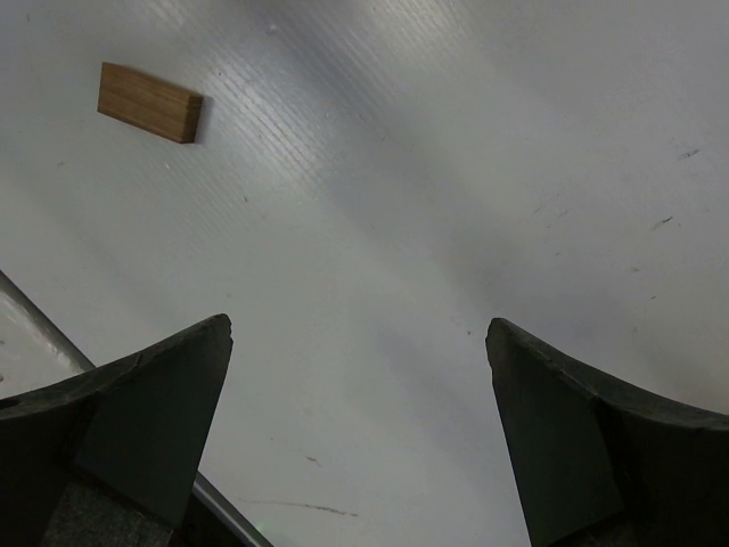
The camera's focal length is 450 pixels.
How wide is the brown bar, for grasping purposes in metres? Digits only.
0.031
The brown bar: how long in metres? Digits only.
0.062
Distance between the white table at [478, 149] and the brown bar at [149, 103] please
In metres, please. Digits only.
0.194
